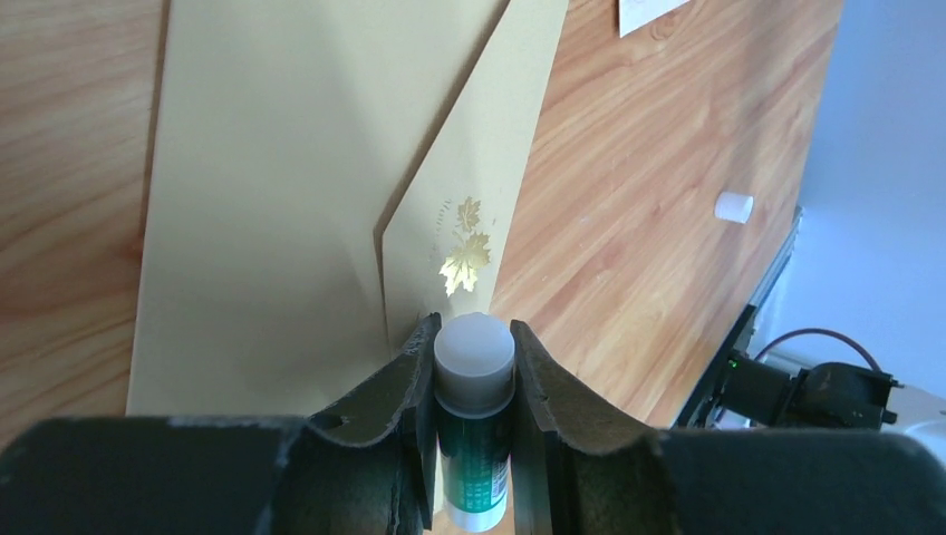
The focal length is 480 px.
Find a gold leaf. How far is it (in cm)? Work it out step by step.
Pixel: (465, 268)
Opposite edges: (447, 294), (482, 234)
Apparent size = √((482 − 447)² + (294 − 234)²) = 69 px
True size ≈ 2.3 cm
Distance from the camera = focal length × true size ÷ apparent size = 480 × 2.3 ÷ 69 = 16.0 cm
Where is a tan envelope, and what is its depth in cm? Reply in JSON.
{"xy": [279, 166], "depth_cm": 10.4}
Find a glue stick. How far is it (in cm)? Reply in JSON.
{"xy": [475, 373], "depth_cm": 10.1}
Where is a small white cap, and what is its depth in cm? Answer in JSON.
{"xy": [733, 206], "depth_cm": 34.9}
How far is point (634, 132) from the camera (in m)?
0.225
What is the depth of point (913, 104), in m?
0.545
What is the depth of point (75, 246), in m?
0.082
